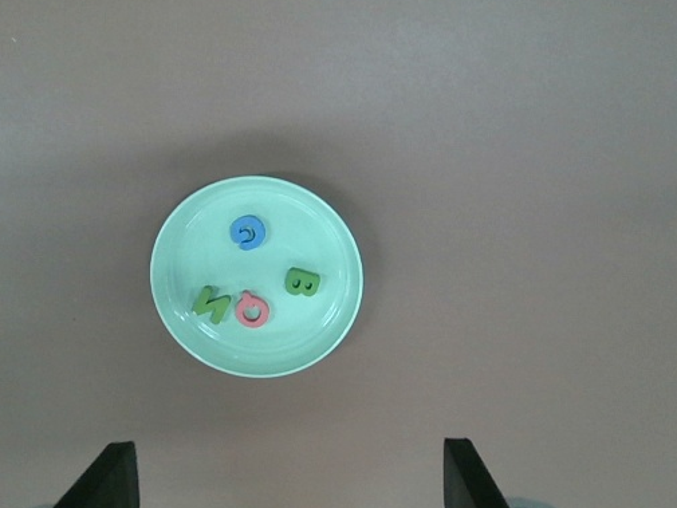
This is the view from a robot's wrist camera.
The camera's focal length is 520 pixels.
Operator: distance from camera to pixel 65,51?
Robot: ~44.7cm.
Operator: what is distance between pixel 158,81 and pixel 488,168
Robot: ~30.7cm.
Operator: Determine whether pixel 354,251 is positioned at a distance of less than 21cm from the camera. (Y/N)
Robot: N.
